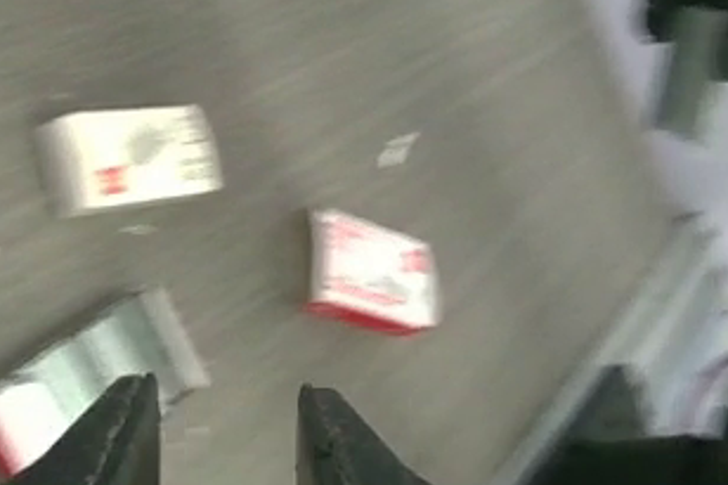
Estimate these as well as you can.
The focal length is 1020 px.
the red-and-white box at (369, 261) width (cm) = 4.3
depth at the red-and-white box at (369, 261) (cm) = 40.7
